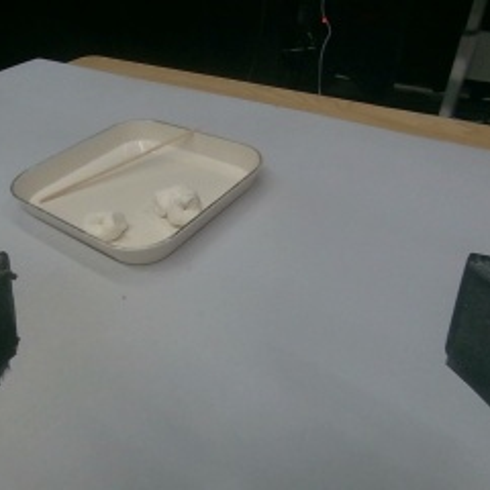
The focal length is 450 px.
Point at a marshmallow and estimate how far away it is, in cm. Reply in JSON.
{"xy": [178, 201], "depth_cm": 29.7}
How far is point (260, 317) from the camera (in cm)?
23.6
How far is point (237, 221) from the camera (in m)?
0.30
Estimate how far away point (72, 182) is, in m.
0.36
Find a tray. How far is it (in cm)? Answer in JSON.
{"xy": [145, 158], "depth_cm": 38.2}
